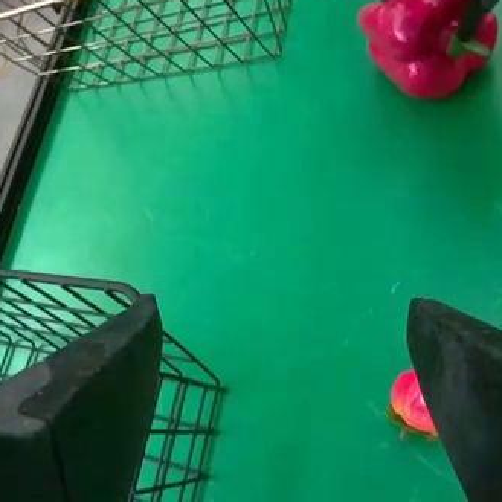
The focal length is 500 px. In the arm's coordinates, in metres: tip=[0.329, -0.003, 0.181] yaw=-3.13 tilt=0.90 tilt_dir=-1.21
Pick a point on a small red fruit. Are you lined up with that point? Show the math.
Small red fruit: at (409, 402)
Going straight down, the gripper lands at: (396, 410)
Gap right in the picture: about 0.007 m
Gap up in the picture: about 0.003 m
Picture right, in the arm's axes = (cos(yaw), sin(yaw)) = (cos(-3.13), sin(-3.13)) = (-1.000, -0.012)
Picture up, in the arm's axes = (-sin(yaw), cos(yaw)) = (0.012, -1.000)
Move = gap right * picture right + gap up * picture up = 0.007 * (-1.000, -0.012) + 0.003 * (0.012, -1.000) = (-0.007, -0.003) m
Goal = tip + move = (0.329, -0.003) + (-0.007, -0.003) = (0.322, -0.006) m
Length of the move = sqrt((-0.007)^2 + (-0.003)^2) = 0.008 m
Lined up (within 0.02 m)? 0.008 < 0.02, so yes
